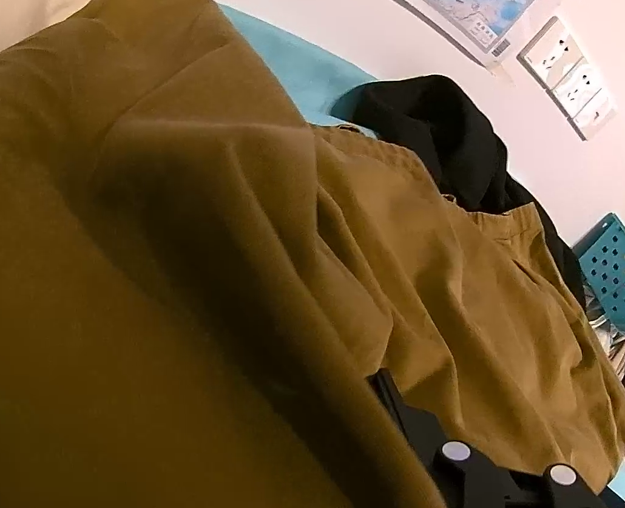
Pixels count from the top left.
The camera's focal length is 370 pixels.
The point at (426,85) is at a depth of 0.410 meters.
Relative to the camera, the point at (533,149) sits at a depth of 0.538 meters.
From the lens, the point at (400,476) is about 0.060 meters away.
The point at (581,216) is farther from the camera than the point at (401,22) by 0.355 meters.
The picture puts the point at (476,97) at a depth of 0.451 meters.
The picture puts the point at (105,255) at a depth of 0.094 meters.
